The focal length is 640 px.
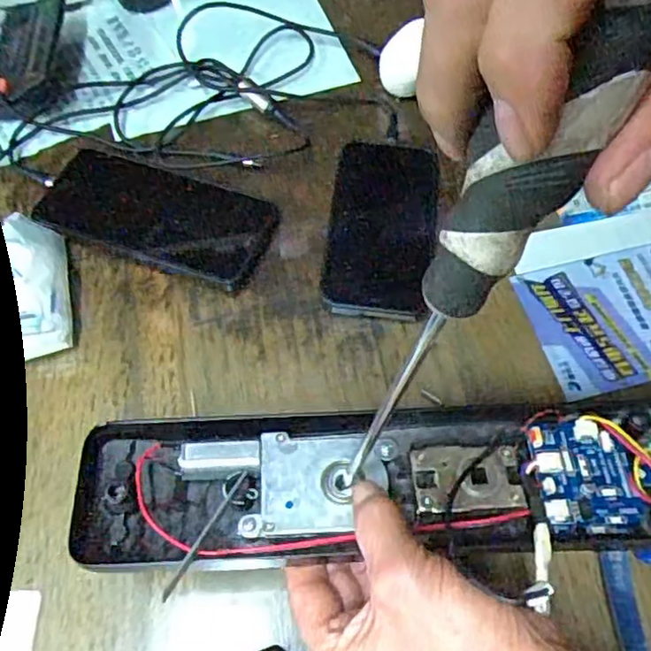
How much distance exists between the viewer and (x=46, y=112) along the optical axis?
53.4cm

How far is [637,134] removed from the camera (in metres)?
0.15

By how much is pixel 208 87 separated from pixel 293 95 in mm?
72

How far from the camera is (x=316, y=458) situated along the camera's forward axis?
325 millimetres

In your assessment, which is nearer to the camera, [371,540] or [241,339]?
[371,540]

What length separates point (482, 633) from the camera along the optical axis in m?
0.23

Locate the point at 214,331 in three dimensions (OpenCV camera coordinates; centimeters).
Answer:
(-7.7, 0.4, 44.4)

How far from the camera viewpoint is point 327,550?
11.89 inches

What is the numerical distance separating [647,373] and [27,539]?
403 millimetres

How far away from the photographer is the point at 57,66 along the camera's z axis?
0.56 metres

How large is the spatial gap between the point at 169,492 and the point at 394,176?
0.29 meters

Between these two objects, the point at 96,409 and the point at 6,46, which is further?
the point at 6,46

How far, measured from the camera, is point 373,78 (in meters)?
0.55

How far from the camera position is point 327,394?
0.42 metres

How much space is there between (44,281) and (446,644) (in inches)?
12.55

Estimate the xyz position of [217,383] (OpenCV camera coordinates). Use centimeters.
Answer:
(-7.2, 3.8, 42.6)

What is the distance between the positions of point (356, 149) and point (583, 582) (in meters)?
0.34

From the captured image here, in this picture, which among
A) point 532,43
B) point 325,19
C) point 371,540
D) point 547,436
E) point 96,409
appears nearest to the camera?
point 532,43

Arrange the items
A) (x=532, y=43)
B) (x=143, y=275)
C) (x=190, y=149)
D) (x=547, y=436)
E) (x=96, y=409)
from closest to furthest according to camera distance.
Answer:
(x=532, y=43)
(x=547, y=436)
(x=96, y=409)
(x=143, y=275)
(x=190, y=149)

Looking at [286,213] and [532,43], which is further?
[286,213]

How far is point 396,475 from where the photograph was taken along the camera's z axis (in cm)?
33.7

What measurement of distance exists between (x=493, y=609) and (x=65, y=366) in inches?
12.54

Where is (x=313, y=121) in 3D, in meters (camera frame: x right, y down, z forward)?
(-0.010, -0.166, 0.525)
